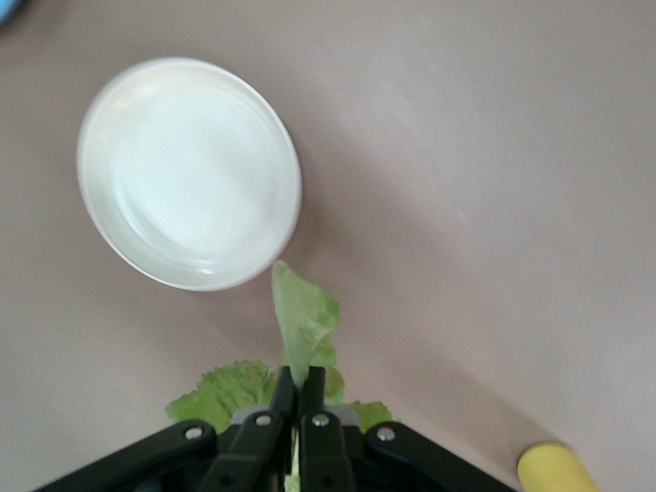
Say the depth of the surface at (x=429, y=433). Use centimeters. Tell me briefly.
From the lens, the surface at (x=429, y=433) is about 41.8 centimetres away.

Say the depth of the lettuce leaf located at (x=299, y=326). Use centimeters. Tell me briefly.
From the lens, the lettuce leaf located at (x=299, y=326) is about 15.9 centimetres away.

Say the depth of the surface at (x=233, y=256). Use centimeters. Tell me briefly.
From the lens, the surface at (x=233, y=256) is about 37.4 centimetres away.

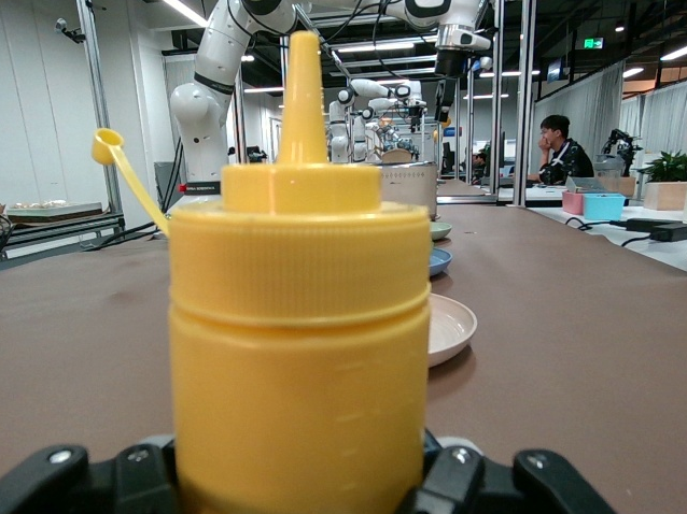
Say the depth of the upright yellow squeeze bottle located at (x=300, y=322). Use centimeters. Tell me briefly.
From the lens, the upright yellow squeeze bottle located at (x=300, y=322) is about 7.7 centimetres away.

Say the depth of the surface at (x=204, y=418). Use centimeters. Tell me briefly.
From the lens, the surface at (x=204, y=418) is about 8.4 centimetres away.

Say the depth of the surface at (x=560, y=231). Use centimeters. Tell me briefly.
From the lens, the surface at (x=560, y=231) is about 103.0 centimetres away.

